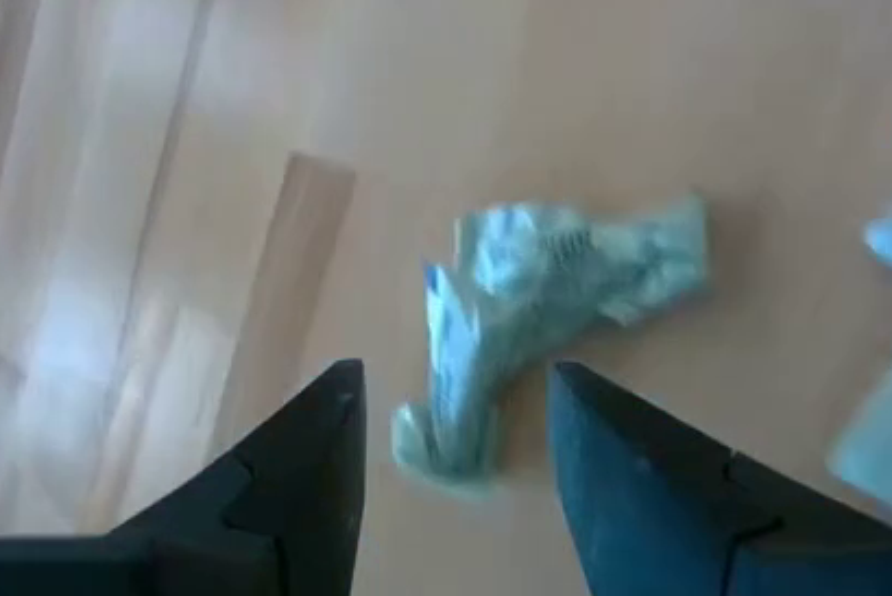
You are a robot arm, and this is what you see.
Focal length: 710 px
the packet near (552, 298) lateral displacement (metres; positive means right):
+0.022
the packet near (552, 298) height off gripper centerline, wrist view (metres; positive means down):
-0.001
